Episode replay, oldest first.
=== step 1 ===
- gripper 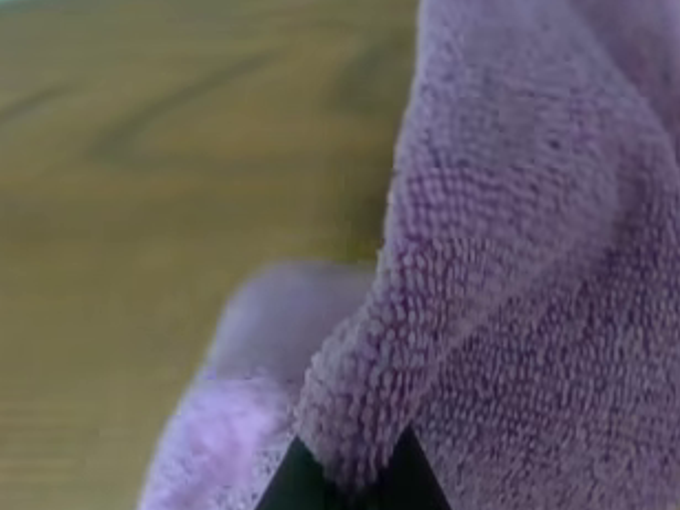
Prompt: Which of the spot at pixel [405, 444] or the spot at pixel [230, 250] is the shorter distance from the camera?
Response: spot at pixel [405, 444]

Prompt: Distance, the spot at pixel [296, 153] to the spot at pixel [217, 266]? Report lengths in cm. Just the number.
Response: 6.9

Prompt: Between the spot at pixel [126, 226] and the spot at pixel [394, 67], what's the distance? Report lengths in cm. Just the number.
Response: 16.0

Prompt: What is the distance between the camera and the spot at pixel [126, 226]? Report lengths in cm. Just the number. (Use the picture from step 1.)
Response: 37.5

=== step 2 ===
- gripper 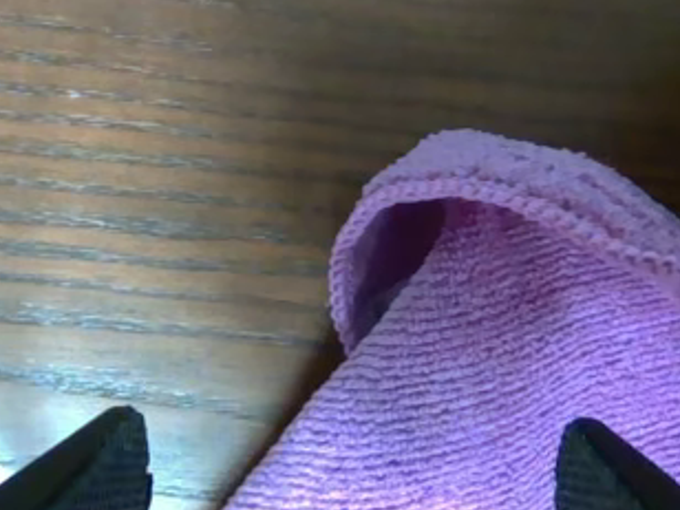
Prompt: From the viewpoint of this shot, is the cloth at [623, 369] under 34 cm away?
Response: yes

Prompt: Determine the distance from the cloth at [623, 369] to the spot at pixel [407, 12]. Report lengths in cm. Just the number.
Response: 9.0

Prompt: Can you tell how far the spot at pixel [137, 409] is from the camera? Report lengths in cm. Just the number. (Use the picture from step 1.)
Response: 35.3

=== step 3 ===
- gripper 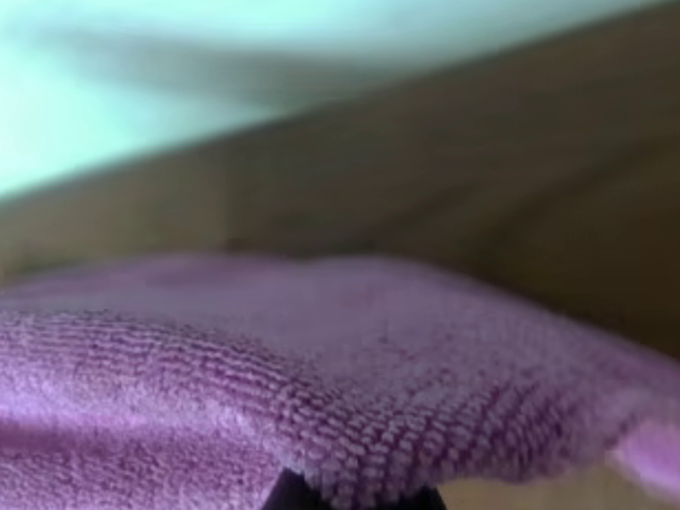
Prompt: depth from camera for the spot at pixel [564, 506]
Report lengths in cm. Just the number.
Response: 27.4

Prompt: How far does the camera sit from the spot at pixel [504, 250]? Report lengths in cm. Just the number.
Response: 31.5

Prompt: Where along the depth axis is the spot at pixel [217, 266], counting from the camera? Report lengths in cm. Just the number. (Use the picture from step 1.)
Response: 35.8

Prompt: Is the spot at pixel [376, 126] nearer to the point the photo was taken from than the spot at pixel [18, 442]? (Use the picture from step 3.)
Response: no

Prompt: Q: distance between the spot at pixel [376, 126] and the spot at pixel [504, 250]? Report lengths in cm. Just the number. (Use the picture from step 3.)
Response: 10.7

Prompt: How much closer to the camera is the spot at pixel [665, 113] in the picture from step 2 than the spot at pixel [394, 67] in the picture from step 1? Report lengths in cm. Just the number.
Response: 19.4

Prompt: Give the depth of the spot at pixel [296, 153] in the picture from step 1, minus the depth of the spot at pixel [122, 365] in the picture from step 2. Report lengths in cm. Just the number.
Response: 20.8

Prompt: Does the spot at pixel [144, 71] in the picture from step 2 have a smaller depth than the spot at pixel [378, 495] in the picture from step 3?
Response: no

